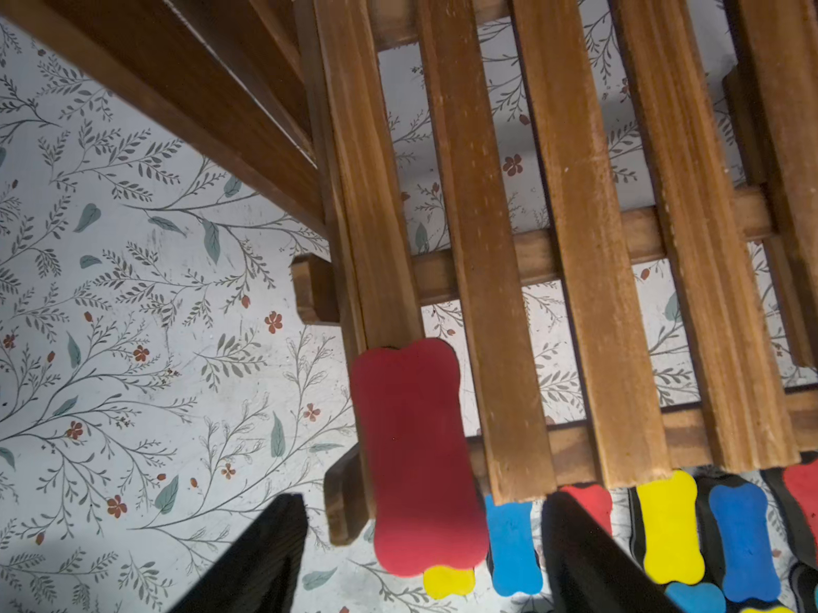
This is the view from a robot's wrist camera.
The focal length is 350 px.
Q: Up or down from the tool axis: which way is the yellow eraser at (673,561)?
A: Down.
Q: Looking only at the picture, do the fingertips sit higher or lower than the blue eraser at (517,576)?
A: Higher.
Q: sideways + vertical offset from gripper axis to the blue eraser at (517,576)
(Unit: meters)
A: 0.071 meters to the right, 0.182 meters down.
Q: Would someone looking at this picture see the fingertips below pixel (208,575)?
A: No.
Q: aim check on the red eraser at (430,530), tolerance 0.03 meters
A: Yes.
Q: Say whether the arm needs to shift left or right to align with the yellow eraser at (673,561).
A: Right.
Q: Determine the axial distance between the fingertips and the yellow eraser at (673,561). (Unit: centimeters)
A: About 7.8 centimeters.
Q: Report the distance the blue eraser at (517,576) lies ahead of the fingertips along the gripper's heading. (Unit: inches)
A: About 3.2 inches.
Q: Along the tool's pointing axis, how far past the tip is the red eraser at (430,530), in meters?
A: About 0.006 meters.
